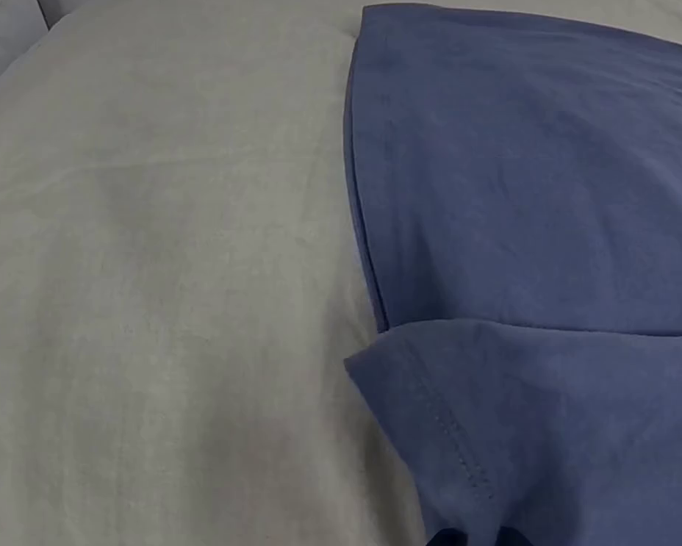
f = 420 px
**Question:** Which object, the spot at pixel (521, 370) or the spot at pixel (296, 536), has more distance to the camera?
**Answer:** spot at pixel (521, 370)

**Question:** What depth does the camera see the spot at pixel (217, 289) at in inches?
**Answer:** 6.7

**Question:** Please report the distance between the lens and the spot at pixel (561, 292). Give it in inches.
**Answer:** 6.2

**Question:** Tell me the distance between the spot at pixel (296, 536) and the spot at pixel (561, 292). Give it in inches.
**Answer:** 5.5

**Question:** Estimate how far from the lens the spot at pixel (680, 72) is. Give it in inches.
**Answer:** 9.7

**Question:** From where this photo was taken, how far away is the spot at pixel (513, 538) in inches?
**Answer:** 3.5

